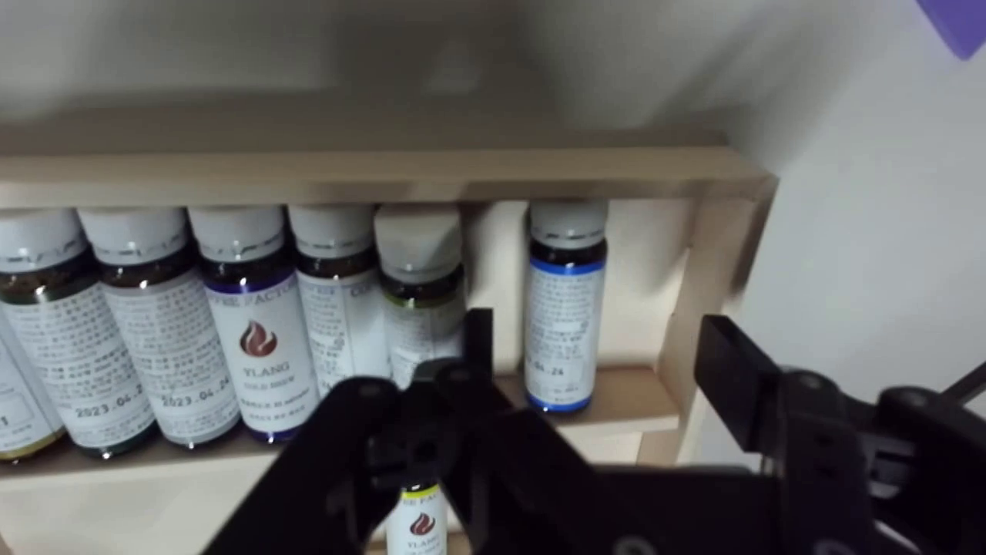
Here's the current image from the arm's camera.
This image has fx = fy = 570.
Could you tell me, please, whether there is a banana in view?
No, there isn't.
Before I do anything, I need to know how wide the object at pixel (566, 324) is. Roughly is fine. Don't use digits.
One inch.
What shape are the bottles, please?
Roughly cylindrical.
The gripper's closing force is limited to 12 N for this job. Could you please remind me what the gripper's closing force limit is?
The closing force limit is 12 N.
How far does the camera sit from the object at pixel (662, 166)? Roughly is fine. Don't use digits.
Six inches.
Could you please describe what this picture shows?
A black gripper is in front of a light wooden shelf holding a row of small, dark bottles with white caps and printed labels.
